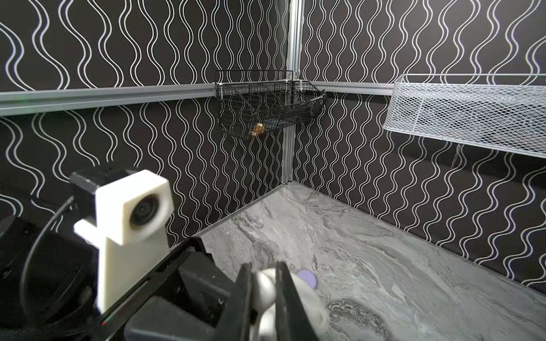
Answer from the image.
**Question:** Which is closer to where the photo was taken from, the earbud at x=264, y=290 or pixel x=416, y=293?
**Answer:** the earbud at x=264, y=290

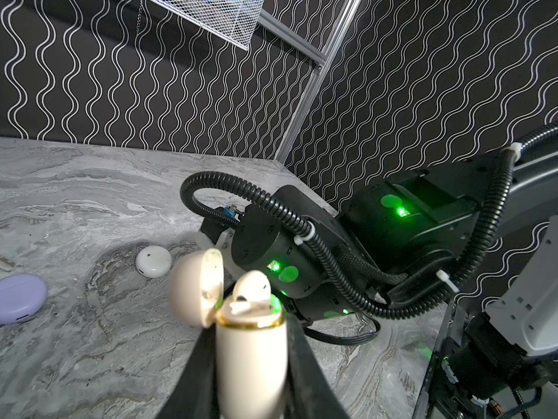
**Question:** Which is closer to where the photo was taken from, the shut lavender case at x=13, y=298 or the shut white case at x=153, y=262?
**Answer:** the shut lavender case

